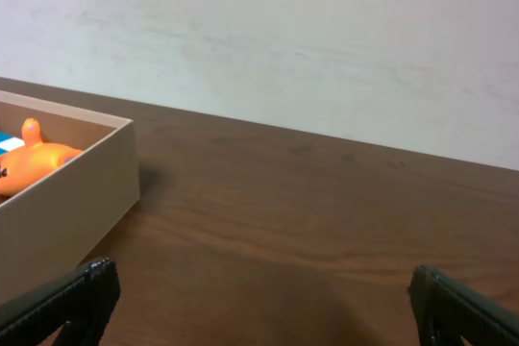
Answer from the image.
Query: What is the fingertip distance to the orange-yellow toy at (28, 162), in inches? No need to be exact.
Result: Roughly 11 inches.
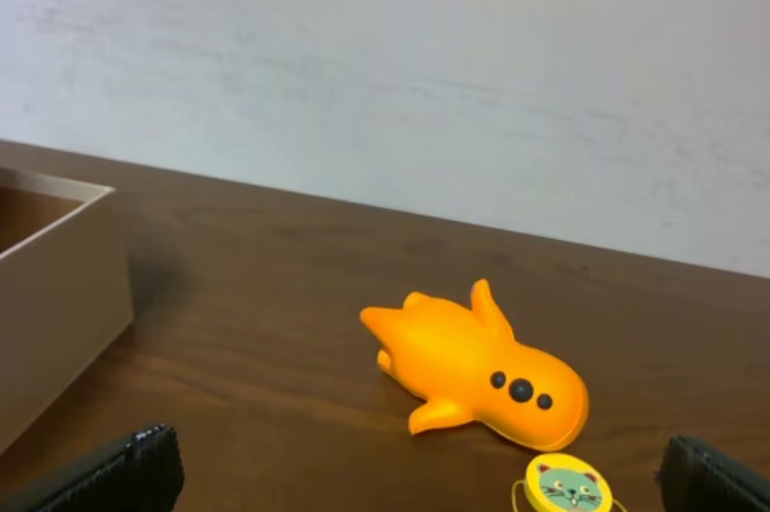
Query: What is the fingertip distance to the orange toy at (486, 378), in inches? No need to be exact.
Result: Roughly 8 inches.
